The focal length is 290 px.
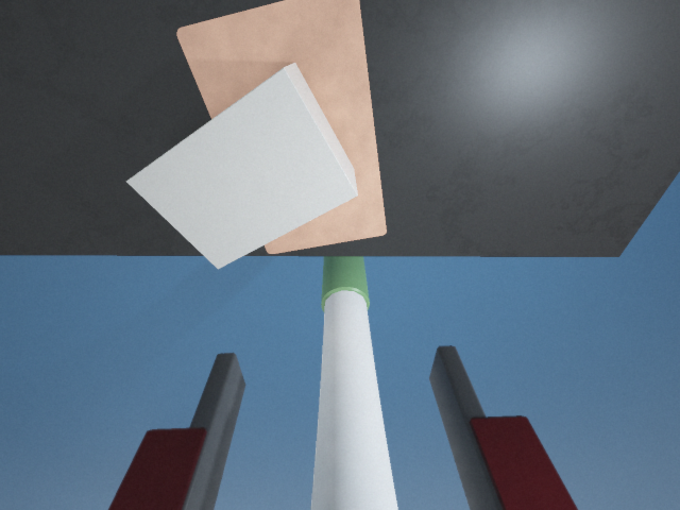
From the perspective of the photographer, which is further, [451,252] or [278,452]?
[278,452]

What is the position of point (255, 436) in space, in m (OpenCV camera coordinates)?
(-0.638, 1.369, 2.211)

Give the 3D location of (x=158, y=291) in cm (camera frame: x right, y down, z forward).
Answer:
(-83.4, 16.9, 134.7)

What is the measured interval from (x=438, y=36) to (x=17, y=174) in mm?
582

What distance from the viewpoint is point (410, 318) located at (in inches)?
57.99

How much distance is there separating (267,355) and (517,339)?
137.4 centimetres

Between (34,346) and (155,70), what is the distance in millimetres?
2005

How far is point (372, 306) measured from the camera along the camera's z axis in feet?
4.66

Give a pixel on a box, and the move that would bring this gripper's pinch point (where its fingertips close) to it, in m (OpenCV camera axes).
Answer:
(251, 171), offset (-0.095, -0.136, 0.196)

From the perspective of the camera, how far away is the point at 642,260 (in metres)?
1.28

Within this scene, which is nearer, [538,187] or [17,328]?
[538,187]

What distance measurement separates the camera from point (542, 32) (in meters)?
0.32

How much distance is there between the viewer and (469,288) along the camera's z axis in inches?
53.55

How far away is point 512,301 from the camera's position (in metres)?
1.41

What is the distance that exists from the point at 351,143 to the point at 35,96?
388 millimetres

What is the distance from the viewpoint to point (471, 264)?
4.187 feet

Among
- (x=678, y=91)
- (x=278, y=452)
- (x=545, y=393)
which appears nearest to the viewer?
(x=678, y=91)

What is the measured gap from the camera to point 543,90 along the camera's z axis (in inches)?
14.09
